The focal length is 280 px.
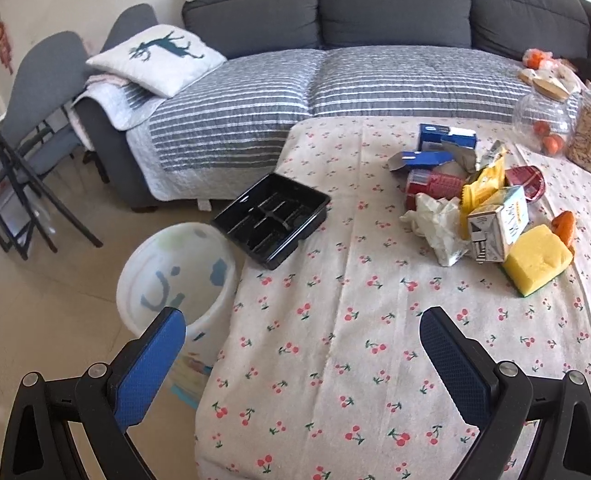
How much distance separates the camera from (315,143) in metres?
0.50

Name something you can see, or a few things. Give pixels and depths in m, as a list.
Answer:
- white bin [175,273]: 0.454 m

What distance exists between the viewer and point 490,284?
250 mm

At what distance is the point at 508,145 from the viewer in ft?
1.37

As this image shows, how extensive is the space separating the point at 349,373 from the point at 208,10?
4.211 ft

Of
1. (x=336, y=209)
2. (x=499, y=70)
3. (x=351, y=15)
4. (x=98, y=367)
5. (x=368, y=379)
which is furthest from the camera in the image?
(x=351, y=15)

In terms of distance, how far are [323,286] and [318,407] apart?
12.4 centimetres

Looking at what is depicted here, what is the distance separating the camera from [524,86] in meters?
0.50

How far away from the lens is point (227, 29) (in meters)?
0.85

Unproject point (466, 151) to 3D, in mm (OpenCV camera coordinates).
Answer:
(225, -115, 309)

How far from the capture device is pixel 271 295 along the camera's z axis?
0.30m

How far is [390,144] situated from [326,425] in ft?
1.46

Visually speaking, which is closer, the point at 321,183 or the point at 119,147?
the point at 321,183

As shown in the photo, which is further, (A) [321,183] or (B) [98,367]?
(A) [321,183]

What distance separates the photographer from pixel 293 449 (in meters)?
0.18

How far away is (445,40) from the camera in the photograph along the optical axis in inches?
28.60

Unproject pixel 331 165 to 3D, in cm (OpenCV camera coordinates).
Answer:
(5.9, -12.2, 44.7)

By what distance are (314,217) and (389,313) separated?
13.5cm
